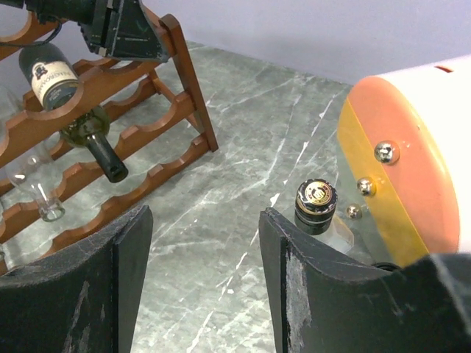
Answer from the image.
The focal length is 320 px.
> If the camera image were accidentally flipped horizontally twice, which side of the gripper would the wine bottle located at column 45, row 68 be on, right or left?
Left.
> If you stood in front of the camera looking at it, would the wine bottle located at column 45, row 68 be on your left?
No.
